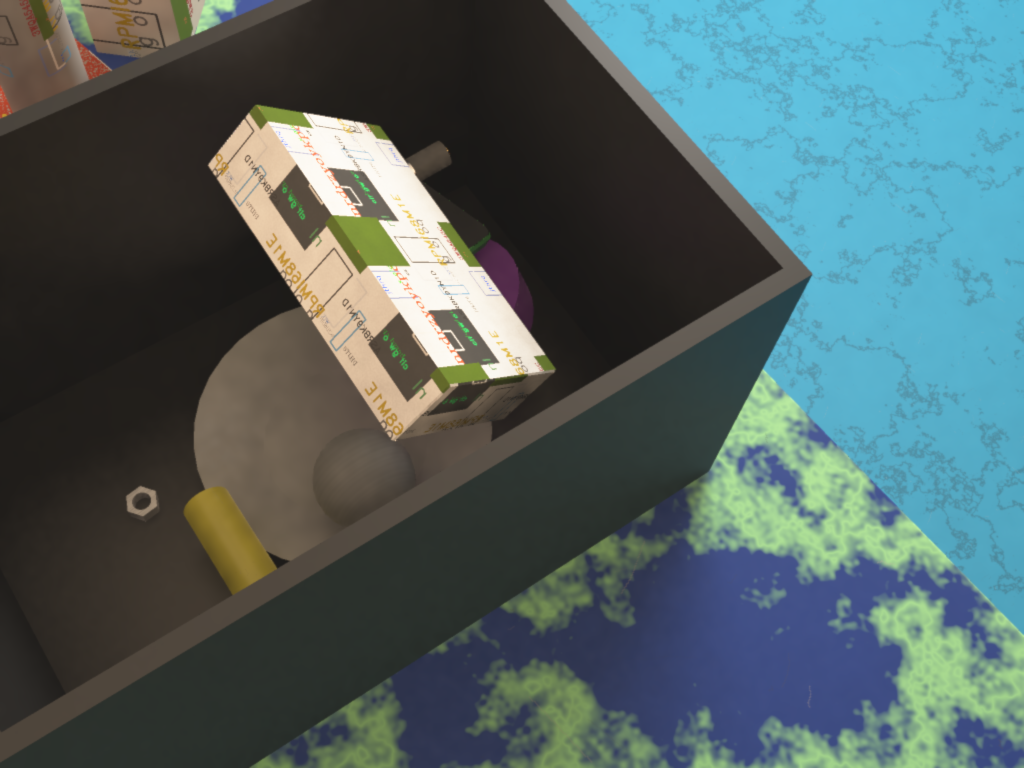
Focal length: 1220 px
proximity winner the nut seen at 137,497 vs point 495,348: point 495,348
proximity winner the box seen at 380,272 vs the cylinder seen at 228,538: the box
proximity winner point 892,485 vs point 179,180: point 179,180
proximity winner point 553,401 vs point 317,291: point 317,291
